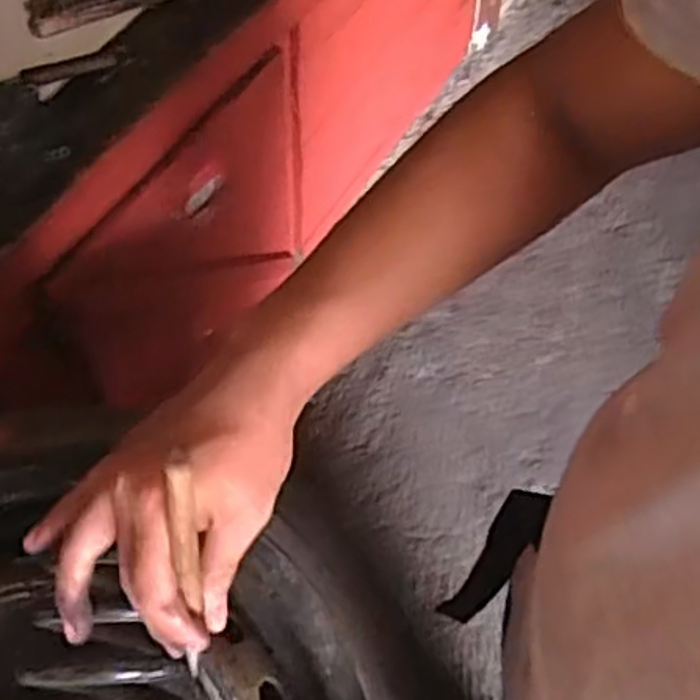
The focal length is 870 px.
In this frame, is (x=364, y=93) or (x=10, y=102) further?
(x=364, y=93)

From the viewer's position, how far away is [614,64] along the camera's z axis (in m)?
0.366

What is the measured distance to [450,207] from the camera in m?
0.423

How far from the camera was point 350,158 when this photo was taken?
1.537 m

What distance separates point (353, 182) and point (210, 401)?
3.964 feet

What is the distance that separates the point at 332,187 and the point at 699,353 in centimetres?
128.7

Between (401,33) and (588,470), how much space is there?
1.173 metres

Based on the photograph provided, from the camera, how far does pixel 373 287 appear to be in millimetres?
435

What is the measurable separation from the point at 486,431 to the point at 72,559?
3.607 feet

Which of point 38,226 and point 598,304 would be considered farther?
point 598,304

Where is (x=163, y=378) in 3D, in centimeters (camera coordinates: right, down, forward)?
(-24.4, 3.2, 115.3)

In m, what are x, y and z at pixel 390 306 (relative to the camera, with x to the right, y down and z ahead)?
(0.020, -0.024, 0.442)

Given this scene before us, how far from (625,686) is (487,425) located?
1.136 m

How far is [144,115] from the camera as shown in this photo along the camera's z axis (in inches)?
35.33

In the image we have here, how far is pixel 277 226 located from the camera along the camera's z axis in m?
1.360

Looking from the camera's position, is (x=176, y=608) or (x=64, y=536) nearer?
(x=176, y=608)

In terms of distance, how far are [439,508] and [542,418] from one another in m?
0.236

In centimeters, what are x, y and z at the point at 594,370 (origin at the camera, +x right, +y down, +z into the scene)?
(41.9, 2.7, 153.5)

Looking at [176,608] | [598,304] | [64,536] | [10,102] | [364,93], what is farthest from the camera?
[598,304]

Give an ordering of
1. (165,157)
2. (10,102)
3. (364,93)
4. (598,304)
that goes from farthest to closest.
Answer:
(598,304) > (364,93) > (165,157) > (10,102)

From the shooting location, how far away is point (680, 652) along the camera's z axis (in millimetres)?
319

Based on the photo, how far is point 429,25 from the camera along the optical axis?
1506 mm

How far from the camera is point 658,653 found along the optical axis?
0.329m
